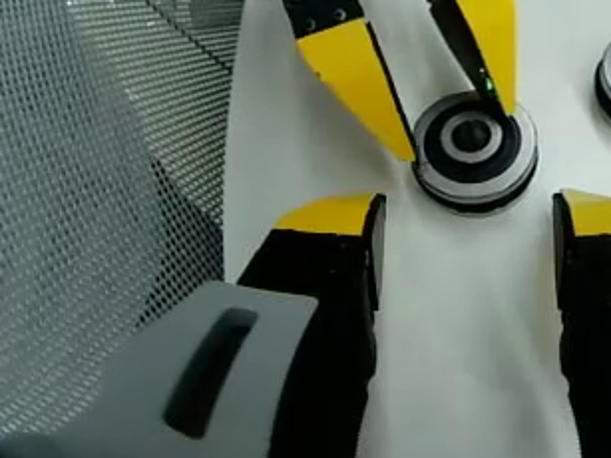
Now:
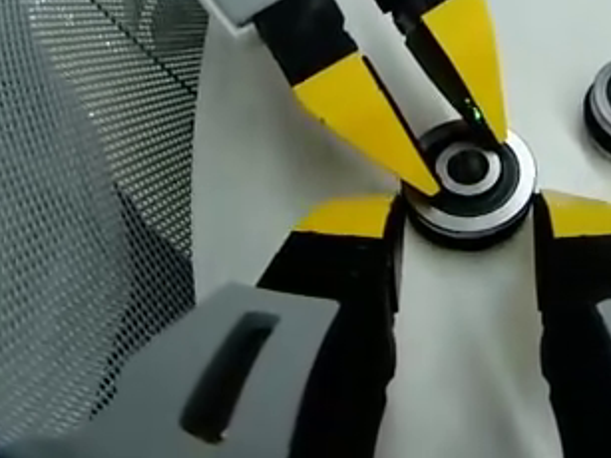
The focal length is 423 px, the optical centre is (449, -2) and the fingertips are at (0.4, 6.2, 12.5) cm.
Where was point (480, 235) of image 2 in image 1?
[481, 200]
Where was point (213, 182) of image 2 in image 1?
[246, 155]
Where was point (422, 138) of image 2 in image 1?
[434, 105]
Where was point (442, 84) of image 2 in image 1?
[460, 53]
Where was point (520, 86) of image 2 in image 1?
[532, 56]
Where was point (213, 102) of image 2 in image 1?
[248, 77]
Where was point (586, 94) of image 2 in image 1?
[597, 65]
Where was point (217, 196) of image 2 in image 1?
[250, 168]
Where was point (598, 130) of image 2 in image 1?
[606, 101]
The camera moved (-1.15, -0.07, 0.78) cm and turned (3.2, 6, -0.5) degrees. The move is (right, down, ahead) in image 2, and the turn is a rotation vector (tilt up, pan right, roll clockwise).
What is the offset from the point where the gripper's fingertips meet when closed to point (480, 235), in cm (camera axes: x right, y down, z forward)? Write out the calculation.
Same point in image 1: (481, 200)
Lens distortion: noticeable, but triangulation still works here
With the camera's turn undone = (481, 200) rotated by (-3.2, -6, 0.5) degrees = (435, 229)
Parallax in x = 435 − 480 = -45 px
Pixels from centre = 435 − 449 = -14 px
Depth = (focal length × move right − pixels from centre × move ahead) / parallax = (423 × (-1.15) − (-14) × 0.78) / (-45) = (-486.45 − (-10.92)) / (-45) = -475.53 / (-45) = 10.6 cm
Right of the camera ≈ 0.9 cm
Down from the camera ≈ 6.7 cm
From the fingertips = (right, down, depth) − fingertips = (0.9, 6.7, 10.6) − (0.4, 6.2, 12.5) = (0.5, 0.5, -1.9) cm
Would the fingertips close on that exact spot? yes
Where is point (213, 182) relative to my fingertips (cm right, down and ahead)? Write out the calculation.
Same point in image 1: (246, 155)
Lens distortion: too large to triangulate
Estimated depth ≈ 13.5 cm
Right of the camera ≈ -9.2 cm
Down from the camera ≈ 7.2 cm
From the fingertips = (right, down, depth) − fingertips = (-9.2, 7.2, 13.5) − (0.4, 6.2, 12.5) = (-9.6, 1.0, 1.0) cm
Would the fingertips close on that exact spot? no
